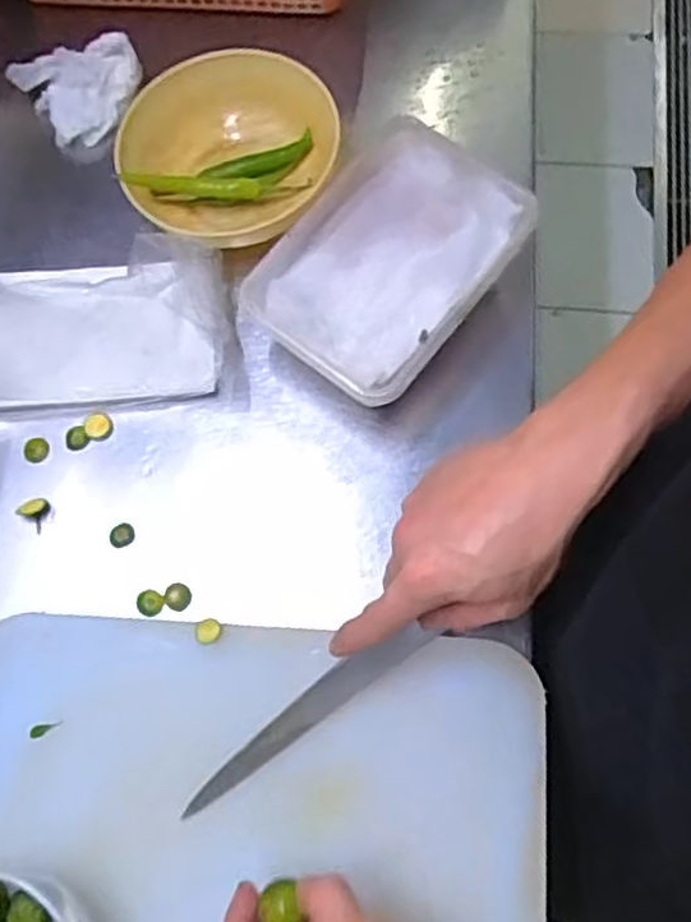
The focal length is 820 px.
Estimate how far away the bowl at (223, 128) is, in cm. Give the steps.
Opposite edges: (113, 148), (341, 148)
Physical span ≈ 15.9 cm
Span in the image = 341 - 113 = 228 px
Depth = focal length * physical span / span in the image = 820 * 15.9 / 228 = 57.2 cm
